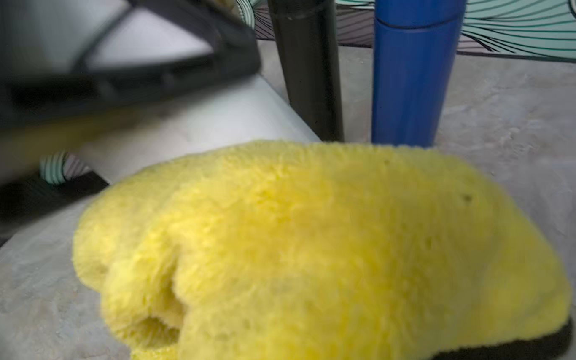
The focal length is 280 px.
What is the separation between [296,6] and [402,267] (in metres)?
0.251

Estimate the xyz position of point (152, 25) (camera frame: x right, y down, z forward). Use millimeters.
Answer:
(-34, -36, 65)

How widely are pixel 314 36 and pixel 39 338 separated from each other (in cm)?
45.4

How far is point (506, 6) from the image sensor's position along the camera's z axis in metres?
0.447

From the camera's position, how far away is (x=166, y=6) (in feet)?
0.214

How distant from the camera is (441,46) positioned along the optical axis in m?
0.218

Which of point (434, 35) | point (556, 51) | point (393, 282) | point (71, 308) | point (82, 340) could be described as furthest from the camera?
point (556, 51)

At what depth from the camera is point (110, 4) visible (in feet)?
0.200

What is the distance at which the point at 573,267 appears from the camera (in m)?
0.285

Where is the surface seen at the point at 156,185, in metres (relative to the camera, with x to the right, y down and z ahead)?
(-0.031, 0.001, 0.064)

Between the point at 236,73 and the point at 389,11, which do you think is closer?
the point at 236,73

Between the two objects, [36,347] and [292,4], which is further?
[36,347]

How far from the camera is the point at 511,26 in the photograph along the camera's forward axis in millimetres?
463

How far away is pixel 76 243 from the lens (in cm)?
7.4

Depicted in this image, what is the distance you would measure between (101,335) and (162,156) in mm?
354

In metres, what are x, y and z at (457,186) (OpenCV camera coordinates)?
(0.036, 0.001, 0.065)

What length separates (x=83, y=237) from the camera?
0.232ft

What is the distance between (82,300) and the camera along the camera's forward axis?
34.7 centimetres

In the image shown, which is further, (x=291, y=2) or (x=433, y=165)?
(x=291, y=2)

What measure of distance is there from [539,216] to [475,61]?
26.2 cm

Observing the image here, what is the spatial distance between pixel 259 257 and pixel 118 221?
0.037 m

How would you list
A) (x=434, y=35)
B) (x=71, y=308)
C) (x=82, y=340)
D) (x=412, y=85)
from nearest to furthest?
(x=434, y=35), (x=412, y=85), (x=82, y=340), (x=71, y=308)

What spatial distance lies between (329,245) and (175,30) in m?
0.060
